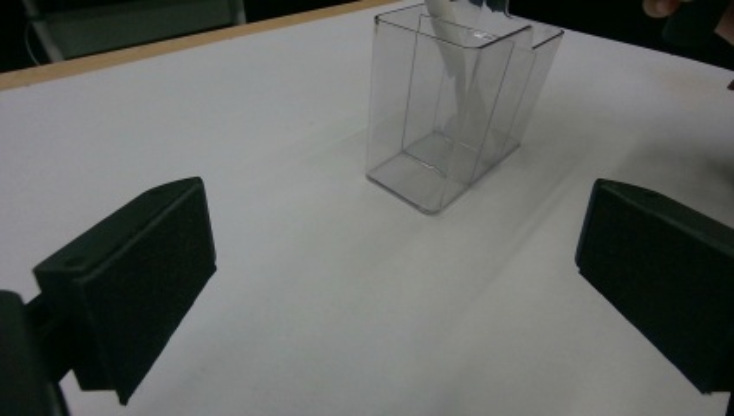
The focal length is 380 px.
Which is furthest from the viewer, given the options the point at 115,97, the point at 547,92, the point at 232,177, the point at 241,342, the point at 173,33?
the point at 173,33

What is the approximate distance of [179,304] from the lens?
2.98 inches

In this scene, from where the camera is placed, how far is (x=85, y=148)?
273 mm

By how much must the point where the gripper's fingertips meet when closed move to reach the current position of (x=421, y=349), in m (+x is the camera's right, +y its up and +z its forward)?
(0.015, -0.062, 0.057)

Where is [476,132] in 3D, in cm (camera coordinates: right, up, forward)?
(6.3, 4.4, 21.6)

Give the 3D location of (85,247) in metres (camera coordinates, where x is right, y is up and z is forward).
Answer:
(-0.046, -0.006, 0.061)

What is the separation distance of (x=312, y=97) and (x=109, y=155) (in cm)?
16.9

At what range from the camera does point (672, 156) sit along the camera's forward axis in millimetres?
302

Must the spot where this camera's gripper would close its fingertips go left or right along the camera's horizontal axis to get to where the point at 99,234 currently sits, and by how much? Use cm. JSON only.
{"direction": "left", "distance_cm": 5.6}

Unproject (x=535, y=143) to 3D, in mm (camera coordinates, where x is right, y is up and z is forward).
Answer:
(139, 54, 308)

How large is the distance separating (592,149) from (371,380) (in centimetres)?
26.3

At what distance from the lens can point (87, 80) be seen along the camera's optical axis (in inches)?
13.75

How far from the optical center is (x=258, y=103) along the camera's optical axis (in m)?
0.336

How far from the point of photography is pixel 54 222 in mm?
216

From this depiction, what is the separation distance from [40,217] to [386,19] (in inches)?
9.00

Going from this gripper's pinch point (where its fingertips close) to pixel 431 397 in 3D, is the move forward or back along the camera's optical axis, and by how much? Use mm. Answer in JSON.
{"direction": "forward", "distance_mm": 42}

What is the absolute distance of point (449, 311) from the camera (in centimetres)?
18.5

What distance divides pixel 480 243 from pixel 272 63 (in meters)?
0.306

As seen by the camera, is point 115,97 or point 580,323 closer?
point 580,323

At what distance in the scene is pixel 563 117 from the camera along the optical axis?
1.133ft

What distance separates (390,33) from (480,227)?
0.123 meters

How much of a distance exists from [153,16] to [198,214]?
6.166ft

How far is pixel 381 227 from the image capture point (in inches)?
8.92

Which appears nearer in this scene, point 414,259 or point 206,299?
point 206,299

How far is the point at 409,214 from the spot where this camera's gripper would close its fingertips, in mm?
126

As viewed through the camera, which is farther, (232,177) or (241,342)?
(232,177)

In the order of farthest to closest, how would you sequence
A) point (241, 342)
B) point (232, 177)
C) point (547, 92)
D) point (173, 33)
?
1. point (173, 33)
2. point (547, 92)
3. point (232, 177)
4. point (241, 342)
